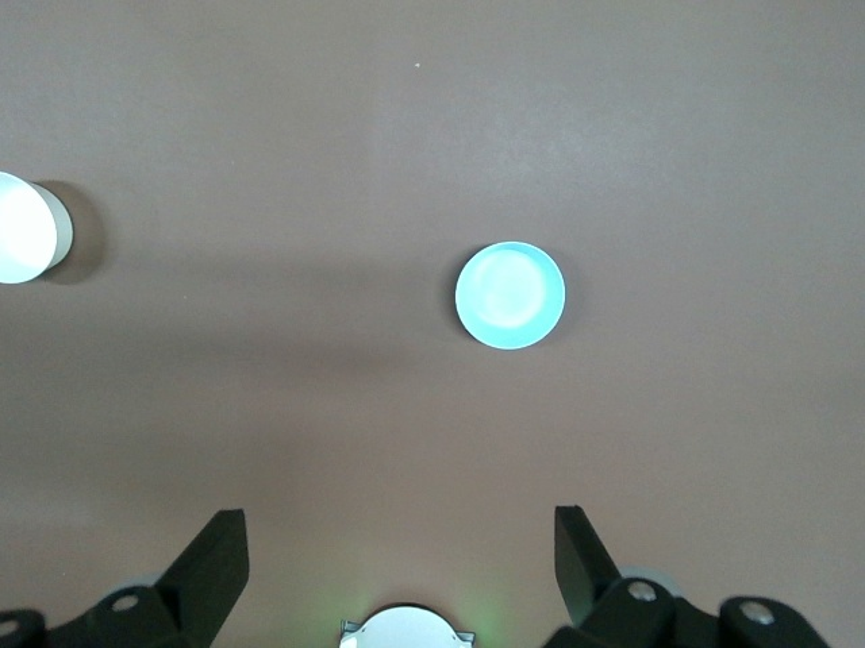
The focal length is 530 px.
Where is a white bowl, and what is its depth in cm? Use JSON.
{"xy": [19, 227], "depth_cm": 55.8}
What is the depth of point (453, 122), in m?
0.570
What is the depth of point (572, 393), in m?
0.640
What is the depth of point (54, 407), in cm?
66.1
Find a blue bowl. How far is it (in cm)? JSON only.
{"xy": [510, 293], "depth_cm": 60.7}
